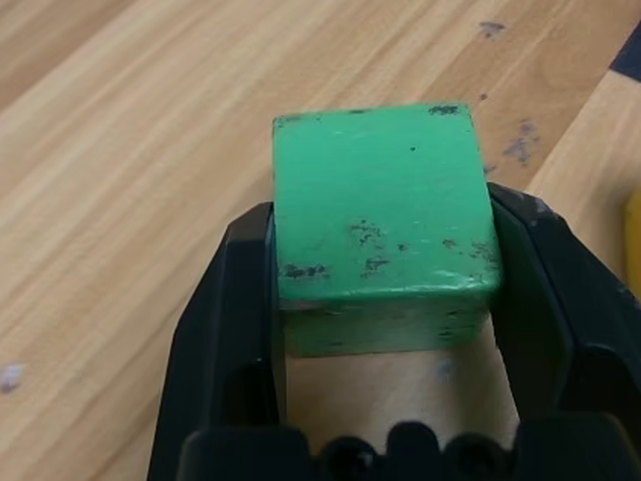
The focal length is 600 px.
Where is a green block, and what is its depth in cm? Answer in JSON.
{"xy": [388, 264], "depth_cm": 10.7}
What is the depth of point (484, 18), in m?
0.188
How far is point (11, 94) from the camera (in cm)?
17.8
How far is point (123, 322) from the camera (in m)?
0.141
